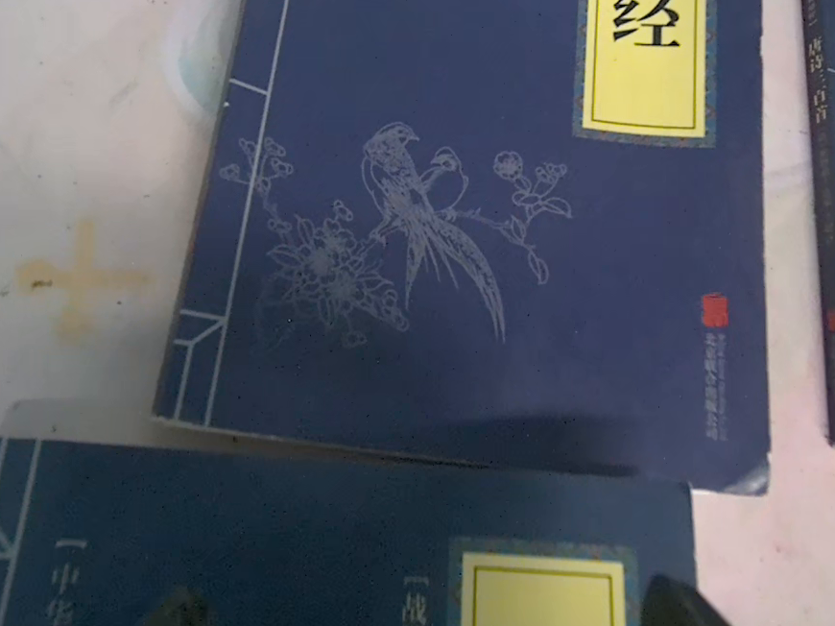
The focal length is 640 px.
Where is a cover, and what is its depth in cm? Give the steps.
Position in the image: (477, 257)
Edge pixels: (232, 62), (760, 137)
Size in the image = sqrt((760 - 232)^2 + (137 - 62)^2) = 533 px
Actual size ≈ 12.7 cm
Depth = focal length * actual size / size in the image = 640 * 12.7 / 533 = 15.2 cm
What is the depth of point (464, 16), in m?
0.163
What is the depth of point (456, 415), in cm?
13.7
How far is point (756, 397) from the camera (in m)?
0.143
